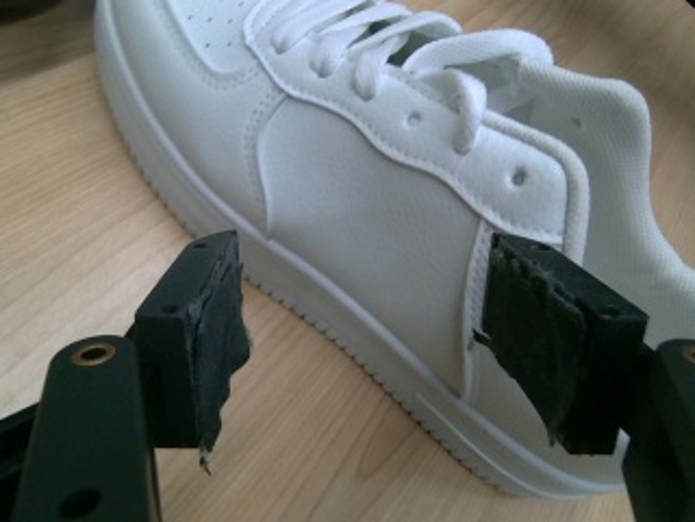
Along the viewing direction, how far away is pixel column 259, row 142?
approx. 14.5 centimeters
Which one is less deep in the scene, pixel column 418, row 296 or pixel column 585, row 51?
pixel column 418, row 296
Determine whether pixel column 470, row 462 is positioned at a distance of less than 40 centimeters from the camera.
yes
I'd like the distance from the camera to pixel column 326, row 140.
approx. 13.9 centimeters
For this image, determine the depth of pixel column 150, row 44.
approx. 15.3 centimeters
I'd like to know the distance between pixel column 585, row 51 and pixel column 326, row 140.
approx. 30.3 centimeters
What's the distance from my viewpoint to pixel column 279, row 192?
approx. 14.8 centimeters
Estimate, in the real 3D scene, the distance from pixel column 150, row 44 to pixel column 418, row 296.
approx. 12.0 centimeters
